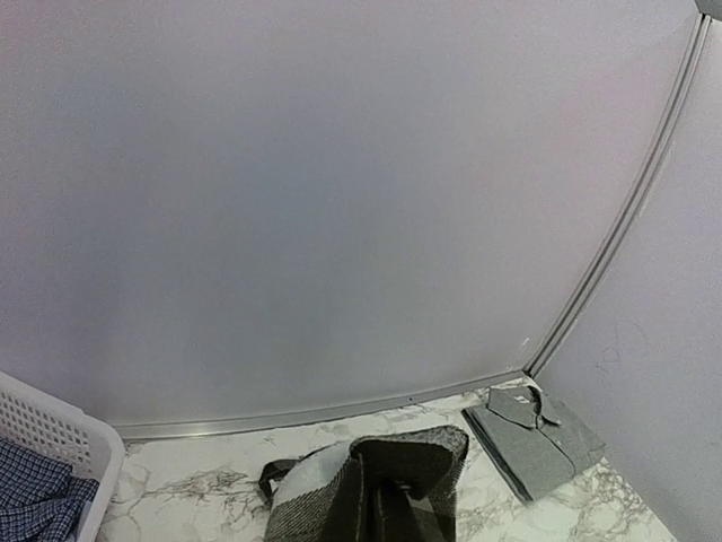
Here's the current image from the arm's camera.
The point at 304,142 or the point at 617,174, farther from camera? the point at 617,174
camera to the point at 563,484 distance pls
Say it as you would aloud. five hundred forty-eight millimetres
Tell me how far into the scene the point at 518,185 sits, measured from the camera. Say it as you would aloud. four hundred ninety-five millimetres
